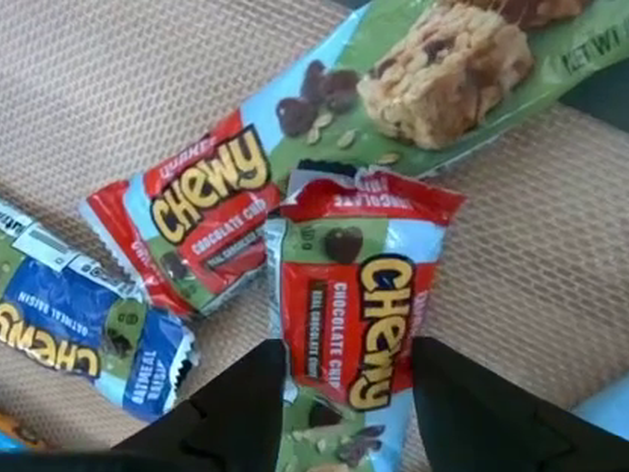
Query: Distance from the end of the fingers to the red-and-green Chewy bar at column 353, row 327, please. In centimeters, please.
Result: 1.3 centimeters
